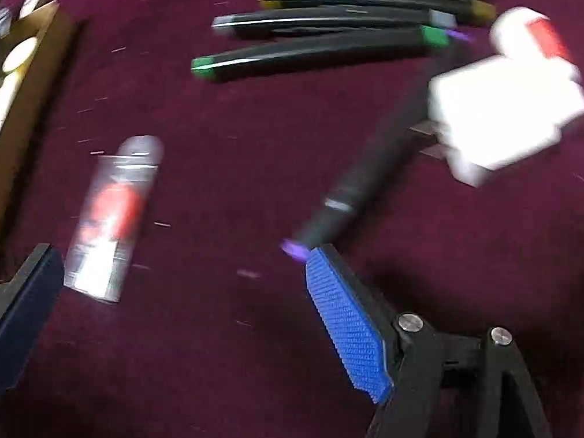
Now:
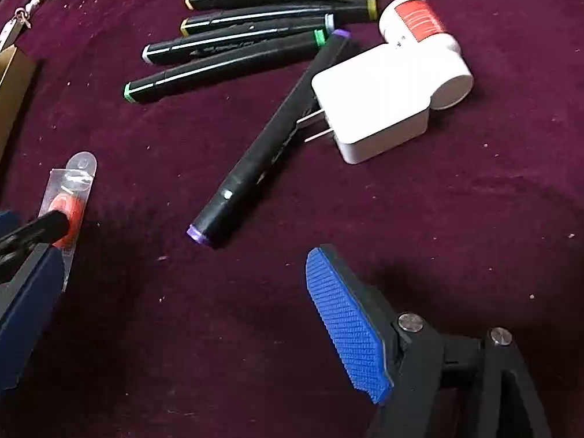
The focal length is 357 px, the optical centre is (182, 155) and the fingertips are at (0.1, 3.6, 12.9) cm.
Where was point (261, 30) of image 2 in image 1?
[360, 17]
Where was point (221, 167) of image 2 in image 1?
[320, 170]
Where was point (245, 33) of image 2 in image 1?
[341, 16]
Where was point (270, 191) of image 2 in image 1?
[381, 206]
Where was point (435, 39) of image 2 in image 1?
[559, 60]
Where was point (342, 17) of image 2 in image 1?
[456, 17]
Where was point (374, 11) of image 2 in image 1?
[483, 16]
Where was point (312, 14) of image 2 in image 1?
[417, 7]
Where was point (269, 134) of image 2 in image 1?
[383, 140]
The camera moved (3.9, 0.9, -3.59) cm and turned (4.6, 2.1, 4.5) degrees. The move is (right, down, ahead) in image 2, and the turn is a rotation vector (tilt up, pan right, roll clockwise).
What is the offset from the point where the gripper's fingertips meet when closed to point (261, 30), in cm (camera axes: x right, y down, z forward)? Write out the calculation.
Same point in image 1: (360, 17)
Lens distortion: too large to triangulate
Depth by eye ~ 21.3 cm
Right of the camera ~ 5.1 cm
Down from the camera ~ -7.9 cm
Offset = (right, down, depth) - fingertips = (5.1, -7.9, 21.3) - (0.1, 3.6, 12.9) = (5.0, -11.5, 8.4) cm
Between the fingers? no
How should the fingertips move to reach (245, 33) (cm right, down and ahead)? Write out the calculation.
Same point in image 1: (341, 16)
Lens distortion: too large to triangulate
Depth by eye ~ 22.0 cm
Right of the camera ~ 4.1 cm
Down from the camera ~ -8.0 cm
Offset = (right, down, depth) - fingertips = (4.1, -8.0, 22.0) - (0.1, 3.6, 12.9) = (4.0, -11.6, 9.1) cm
Between the fingers? no
